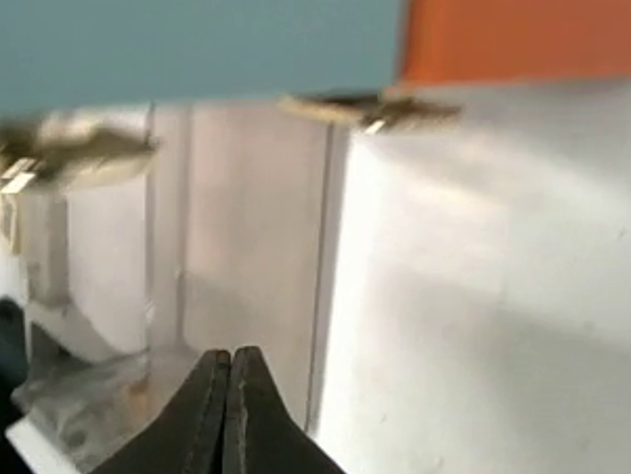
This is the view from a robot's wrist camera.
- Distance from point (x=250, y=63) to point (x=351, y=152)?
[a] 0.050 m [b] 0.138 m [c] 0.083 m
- [b] 0.138 m
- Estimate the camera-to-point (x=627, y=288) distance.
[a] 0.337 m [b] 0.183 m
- [b] 0.183 m
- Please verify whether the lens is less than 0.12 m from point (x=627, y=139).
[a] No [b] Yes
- [a] No
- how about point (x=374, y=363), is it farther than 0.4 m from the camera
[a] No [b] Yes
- [a] No
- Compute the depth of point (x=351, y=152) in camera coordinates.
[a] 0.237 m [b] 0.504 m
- [a] 0.237 m
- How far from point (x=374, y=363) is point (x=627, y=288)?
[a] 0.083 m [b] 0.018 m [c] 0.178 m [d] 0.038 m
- [a] 0.083 m
